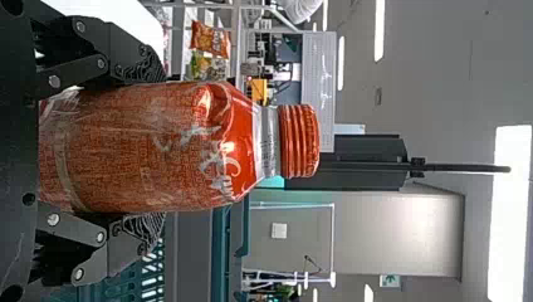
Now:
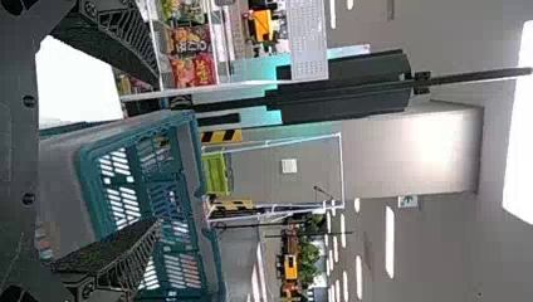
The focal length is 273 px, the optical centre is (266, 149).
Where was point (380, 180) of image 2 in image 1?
[368, 256]
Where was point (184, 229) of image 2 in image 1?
hidden
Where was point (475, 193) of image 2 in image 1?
[460, 279]
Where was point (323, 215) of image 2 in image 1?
[294, 287]
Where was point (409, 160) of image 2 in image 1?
[397, 238]
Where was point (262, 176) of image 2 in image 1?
[250, 238]
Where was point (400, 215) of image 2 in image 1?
[380, 295]
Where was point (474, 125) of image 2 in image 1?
[457, 210]
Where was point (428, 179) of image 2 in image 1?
[414, 260]
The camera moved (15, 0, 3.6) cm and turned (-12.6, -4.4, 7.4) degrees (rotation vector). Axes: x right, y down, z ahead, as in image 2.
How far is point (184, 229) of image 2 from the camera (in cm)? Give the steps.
Match in image 1: hidden, so can't triangulate
Estimated depth ≈ 59.6 cm
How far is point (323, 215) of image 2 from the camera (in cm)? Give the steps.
Match in image 1: (294, 287)
Lens distortion: small
Without the rotation = (294, 287) rotated by (12.6, 4.4, -7.4) degrees = (325, 214)
Shift in x = 325 - 323 = 2 px, too small to triangulate
Estimated depth ≈ 697.9 cm
